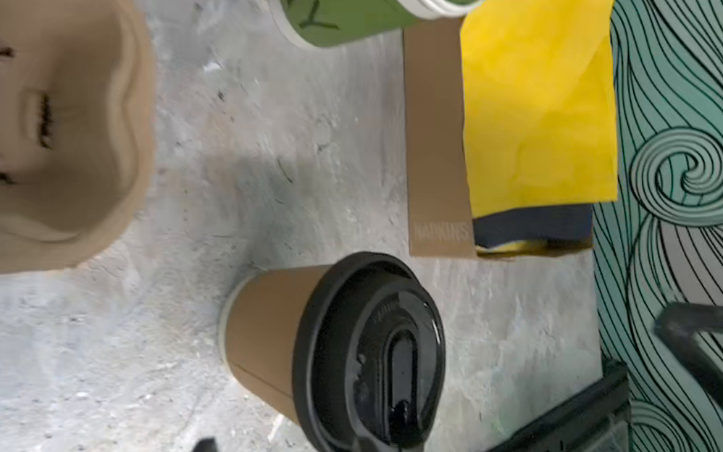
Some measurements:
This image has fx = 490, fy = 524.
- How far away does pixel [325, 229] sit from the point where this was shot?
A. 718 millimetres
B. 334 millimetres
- B
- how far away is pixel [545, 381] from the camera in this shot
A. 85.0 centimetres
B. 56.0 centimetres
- B
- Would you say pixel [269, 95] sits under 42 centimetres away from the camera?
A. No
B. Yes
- B
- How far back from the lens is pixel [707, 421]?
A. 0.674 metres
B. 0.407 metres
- A
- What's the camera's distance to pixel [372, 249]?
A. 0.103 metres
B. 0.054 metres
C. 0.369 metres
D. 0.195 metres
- C
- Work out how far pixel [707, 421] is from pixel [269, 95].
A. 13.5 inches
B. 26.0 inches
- B
